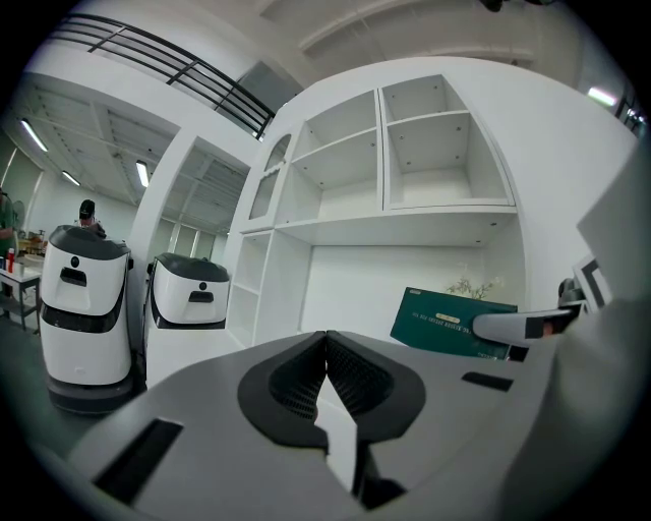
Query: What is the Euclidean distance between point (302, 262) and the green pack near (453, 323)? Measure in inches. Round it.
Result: Approx. 24 inches.
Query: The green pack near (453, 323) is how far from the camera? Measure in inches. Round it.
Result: Approx. 6 inches.
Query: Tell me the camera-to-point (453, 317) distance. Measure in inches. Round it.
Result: Approx. 6 inches.
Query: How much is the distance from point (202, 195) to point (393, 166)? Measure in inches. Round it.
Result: Approx. 157 inches.
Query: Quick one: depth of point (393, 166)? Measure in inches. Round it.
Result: Approx. 15 inches.
